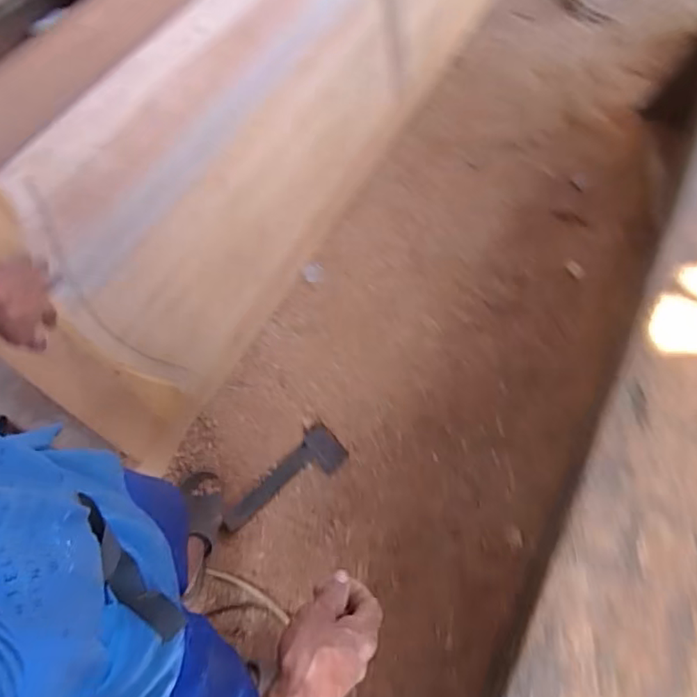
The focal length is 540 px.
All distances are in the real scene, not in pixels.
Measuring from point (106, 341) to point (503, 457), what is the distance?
957mm

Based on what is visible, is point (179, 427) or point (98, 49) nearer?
point (98, 49)

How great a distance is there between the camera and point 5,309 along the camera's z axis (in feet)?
1.875

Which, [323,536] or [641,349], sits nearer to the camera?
[641,349]

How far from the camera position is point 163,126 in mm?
962

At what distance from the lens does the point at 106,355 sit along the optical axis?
1.028 meters

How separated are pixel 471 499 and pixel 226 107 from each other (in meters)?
1.063

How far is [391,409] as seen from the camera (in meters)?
1.432

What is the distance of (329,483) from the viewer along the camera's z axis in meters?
1.385

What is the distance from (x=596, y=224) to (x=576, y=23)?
37.44 inches

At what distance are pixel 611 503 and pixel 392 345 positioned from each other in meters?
0.769

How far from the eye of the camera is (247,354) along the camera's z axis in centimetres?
142.4

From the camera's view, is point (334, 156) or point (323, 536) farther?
point (334, 156)

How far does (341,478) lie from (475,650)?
43.8 centimetres

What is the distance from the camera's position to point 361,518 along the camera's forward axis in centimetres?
137.7

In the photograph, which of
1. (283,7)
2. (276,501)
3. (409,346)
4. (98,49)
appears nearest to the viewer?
(98,49)

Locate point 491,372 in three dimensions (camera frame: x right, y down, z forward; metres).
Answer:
(0.361, 0.052, 1.457)

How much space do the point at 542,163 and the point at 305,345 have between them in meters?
0.941

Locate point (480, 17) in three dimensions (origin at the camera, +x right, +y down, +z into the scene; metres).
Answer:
(0.485, -1.236, 1.926)

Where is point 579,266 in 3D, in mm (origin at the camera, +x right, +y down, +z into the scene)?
(629, -238, 1541)

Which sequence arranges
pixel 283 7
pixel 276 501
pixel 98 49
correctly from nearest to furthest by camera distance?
pixel 98 49
pixel 283 7
pixel 276 501

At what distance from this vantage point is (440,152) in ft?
5.582

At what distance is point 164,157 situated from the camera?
3.252 feet
